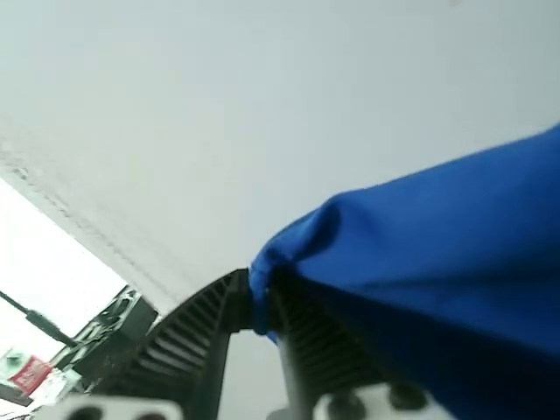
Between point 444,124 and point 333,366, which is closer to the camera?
point 333,366

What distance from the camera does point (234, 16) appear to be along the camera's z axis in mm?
519

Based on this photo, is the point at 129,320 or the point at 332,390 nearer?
the point at 332,390

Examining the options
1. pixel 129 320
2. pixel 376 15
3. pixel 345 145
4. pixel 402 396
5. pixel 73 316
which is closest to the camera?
pixel 402 396

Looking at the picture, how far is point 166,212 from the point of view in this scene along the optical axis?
2.238 feet

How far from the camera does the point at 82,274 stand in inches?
47.51

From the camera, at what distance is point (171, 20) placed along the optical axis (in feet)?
1.77

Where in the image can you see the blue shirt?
[437,263]

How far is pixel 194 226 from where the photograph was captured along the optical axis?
680mm

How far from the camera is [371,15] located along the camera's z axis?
1.533 feet

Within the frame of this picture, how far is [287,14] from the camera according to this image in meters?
0.50

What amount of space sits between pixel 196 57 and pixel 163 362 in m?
0.53

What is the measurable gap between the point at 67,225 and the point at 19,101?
0.756 ft

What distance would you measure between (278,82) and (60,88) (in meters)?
0.36

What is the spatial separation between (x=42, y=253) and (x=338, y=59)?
1.12 m

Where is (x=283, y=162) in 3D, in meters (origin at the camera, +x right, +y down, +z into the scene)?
(0.007, -0.072, 0.586)

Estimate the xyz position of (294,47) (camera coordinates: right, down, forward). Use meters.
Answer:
(0.021, -0.213, 0.517)

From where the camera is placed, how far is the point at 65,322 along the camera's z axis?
1.25 m
